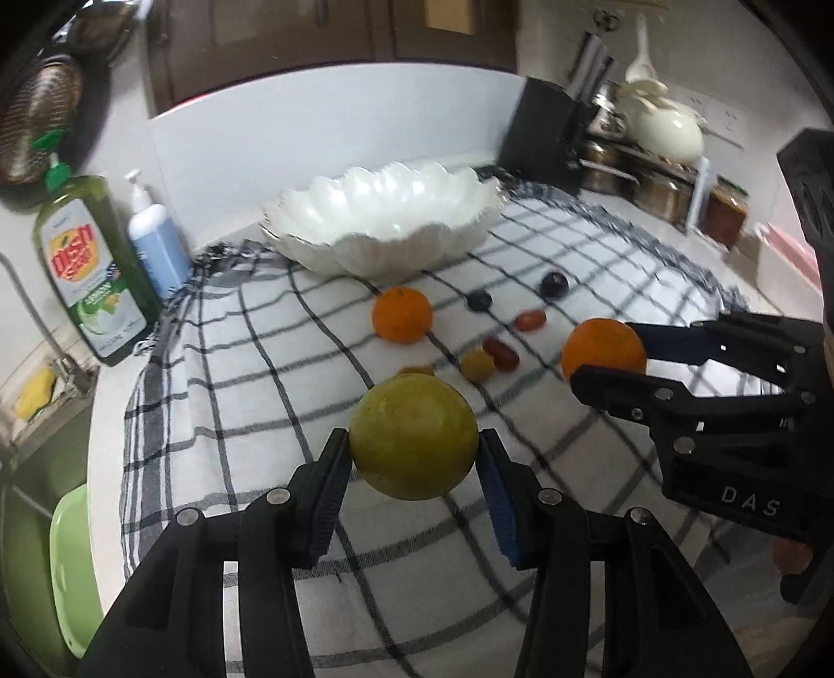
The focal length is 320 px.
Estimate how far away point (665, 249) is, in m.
0.365
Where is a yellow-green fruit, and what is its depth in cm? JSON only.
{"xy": [412, 427], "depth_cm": 9.5}
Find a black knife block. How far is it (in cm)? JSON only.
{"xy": [542, 142], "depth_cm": 44.4}
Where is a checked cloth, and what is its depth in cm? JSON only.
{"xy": [265, 356], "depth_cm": 25.3}
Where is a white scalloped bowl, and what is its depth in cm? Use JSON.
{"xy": [395, 220], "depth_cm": 41.3}
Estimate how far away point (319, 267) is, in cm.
29.1
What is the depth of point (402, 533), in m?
0.152
